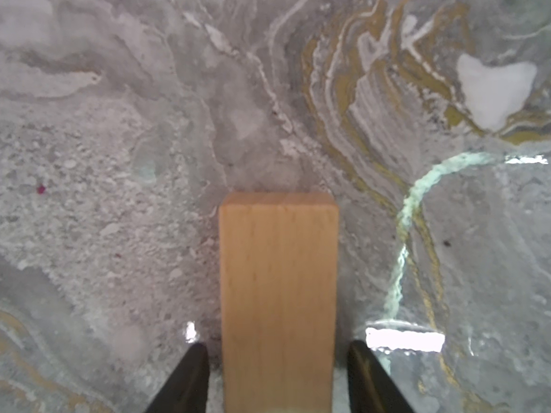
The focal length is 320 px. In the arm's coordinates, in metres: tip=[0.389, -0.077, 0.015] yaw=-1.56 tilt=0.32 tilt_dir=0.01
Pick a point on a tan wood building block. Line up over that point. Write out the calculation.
Tan wood building block: pixel (277, 290)
Going straight down, the gripper lands at: (279, 356)
Gap right in the picture: about -0.001 m
Gap up in the picture: about 0.026 m
Picture right, in the arm's axes = (cos(yaw), sin(yaw)) = (cos(-1.56), sin(-1.56)) = (0.011, -1.000)
Picture up, in the arm's axes = (-sin(yaw), cos(yaw)) = (1.000, 0.011)
Move = gap right * picture right + gap up * picture up = -0.001 * (0.011, -1.000) + 0.026 * (1.000, 0.011) = (0.026, 0.001) m
Goal = tip + move = (0.389, -0.077) + (0.026, 0.001) = (0.415, -0.076) m
Distance to move = sqrt(0.026^2 + 0.001^2) = 0.026 m
Lined up before the move (within 0.02 m)? 0.026 >= 0.02, so no
